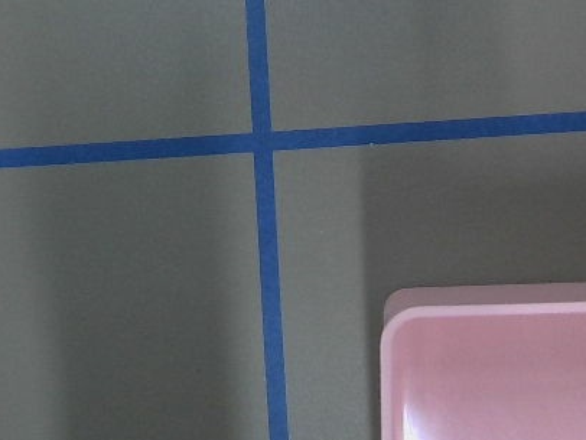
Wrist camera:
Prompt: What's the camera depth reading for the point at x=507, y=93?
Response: 34.0 cm

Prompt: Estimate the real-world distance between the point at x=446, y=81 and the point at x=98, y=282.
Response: 21.0 cm

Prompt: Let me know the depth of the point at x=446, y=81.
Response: 34.1 cm

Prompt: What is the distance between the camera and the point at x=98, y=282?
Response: 35.6 cm

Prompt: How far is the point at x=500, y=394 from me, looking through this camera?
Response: 34.4 cm

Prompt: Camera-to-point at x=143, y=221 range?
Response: 35.3 cm

